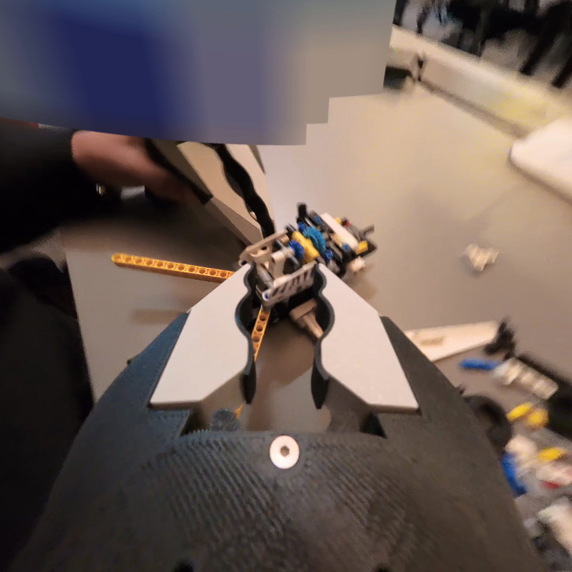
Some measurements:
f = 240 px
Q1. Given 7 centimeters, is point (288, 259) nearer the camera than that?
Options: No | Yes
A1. No

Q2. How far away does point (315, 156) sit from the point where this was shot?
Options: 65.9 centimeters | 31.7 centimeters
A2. 31.7 centimeters

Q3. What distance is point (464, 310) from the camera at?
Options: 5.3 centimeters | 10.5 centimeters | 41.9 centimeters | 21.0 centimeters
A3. 21.0 centimeters

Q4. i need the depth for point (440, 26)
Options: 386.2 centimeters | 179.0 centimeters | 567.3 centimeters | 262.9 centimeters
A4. 262.9 centimeters

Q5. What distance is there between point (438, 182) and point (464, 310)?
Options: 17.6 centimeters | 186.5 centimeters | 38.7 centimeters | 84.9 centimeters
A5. 17.6 centimeters

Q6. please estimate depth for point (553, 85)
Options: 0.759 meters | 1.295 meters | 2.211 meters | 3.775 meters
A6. 1.295 meters

